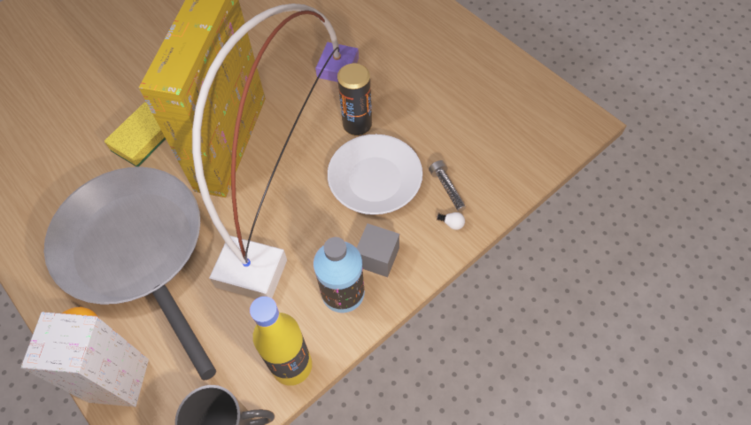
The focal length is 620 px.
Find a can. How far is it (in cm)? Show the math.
Location: (355, 98)
Opposite edges: (340, 100), (370, 98)
Span in pixels = √((370 - 340)² + (100 - 98)²) = 30 px
Physical span ≈ 5.0 cm
Distance from the camera = focal length · physical span / span in pixels = 620 · 5.0 / 30 = 103.3 cm
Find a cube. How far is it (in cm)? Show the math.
Location: (378, 250)
Opposite edges: (370, 271), (384, 229)
Span in pixels = √((384 - 370)² + (271 - 229)²) = 44 px
Physical span ≈ 6.9 cm
Distance from the camera = focal length · physical span / span in pixels = 620 · 6.9 / 44 = 97.2 cm
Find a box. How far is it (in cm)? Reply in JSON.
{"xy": [186, 80], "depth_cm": 81.9}
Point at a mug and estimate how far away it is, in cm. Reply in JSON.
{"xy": [218, 409], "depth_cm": 86.5}
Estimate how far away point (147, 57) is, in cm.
119.8
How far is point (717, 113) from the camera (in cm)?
209.5
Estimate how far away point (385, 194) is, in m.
1.031
